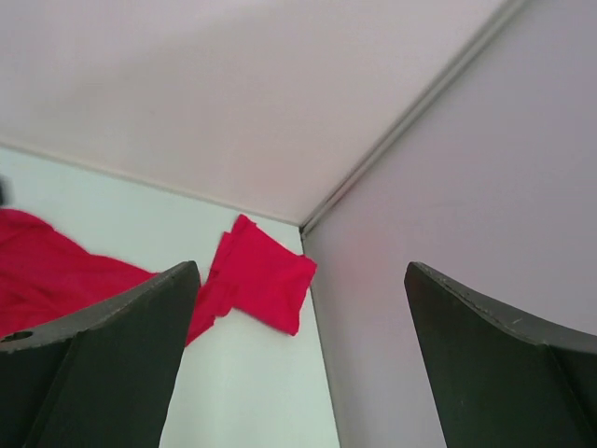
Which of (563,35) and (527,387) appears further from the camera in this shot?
(563,35)

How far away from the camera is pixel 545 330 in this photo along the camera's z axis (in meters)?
0.08

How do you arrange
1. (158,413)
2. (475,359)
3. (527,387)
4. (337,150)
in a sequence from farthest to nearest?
1. (337,150)
2. (158,413)
3. (475,359)
4. (527,387)

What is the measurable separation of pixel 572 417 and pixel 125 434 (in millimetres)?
97

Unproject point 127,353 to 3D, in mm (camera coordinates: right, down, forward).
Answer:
(-44, 32, 92)

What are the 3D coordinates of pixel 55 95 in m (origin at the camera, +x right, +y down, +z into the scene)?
(-0.439, -0.233, 0.640)

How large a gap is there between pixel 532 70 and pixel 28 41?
2.635 feet

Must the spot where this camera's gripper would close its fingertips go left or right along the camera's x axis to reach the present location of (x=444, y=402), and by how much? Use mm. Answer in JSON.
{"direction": "right", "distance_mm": 44}

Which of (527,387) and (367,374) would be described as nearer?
(527,387)

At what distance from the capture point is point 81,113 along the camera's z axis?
676 millimetres

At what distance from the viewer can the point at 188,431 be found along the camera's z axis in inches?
22.32

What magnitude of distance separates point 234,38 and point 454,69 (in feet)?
1.39

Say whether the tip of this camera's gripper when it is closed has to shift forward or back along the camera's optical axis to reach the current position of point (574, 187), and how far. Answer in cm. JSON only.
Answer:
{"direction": "forward", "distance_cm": 34.8}

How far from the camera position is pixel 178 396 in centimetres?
58.9

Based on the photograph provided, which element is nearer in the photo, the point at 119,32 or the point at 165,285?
the point at 165,285

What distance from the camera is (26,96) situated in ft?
2.08

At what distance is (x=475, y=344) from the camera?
8.9 cm

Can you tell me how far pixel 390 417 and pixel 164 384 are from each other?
2.183 feet

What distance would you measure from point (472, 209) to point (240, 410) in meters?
0.53

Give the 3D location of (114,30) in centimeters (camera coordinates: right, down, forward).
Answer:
(-30.0, -31.2, 57.3)

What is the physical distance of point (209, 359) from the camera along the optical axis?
65.3 centimetres

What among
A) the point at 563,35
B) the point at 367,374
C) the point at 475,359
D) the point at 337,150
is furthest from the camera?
the point at 337,150

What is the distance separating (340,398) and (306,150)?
0.54 metres

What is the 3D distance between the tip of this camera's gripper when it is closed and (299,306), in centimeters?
66.1

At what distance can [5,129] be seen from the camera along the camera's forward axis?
2.216 feet

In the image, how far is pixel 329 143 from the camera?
2.720 ft

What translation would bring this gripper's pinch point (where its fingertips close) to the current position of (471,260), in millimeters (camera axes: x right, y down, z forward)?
(282, 40, 454)
